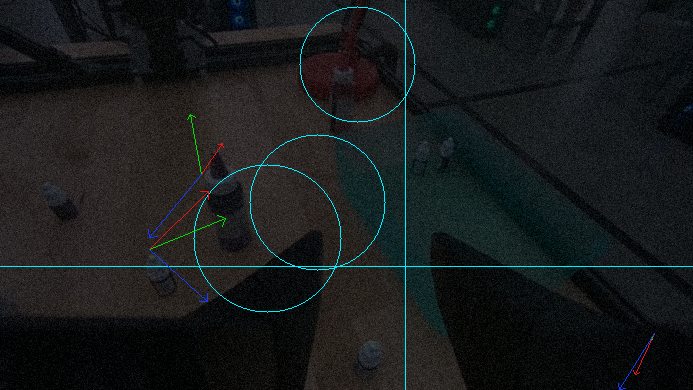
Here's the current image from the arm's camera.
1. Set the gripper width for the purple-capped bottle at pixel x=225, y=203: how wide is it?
About 33 millimetres
